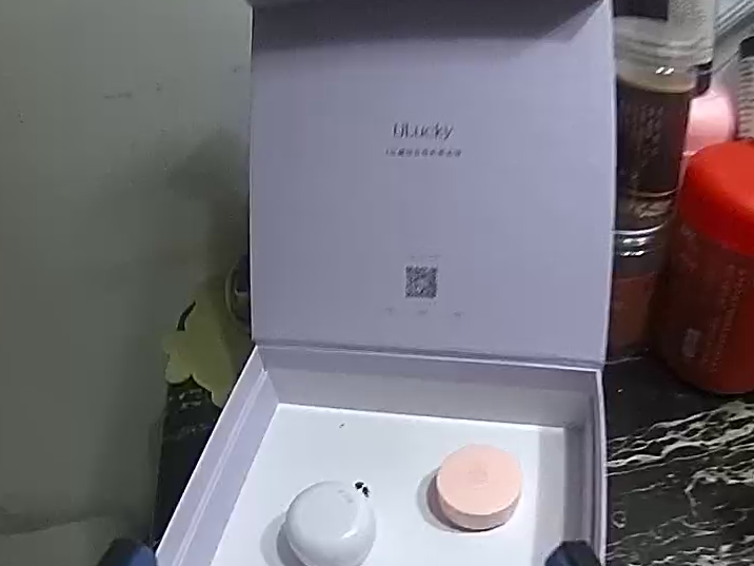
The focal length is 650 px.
How wide does the round pink disc measure in mm?
50
Length of the straight line joining the round pink disc located at <476, 486> and the red canister located at <745, 238> in mm?
220
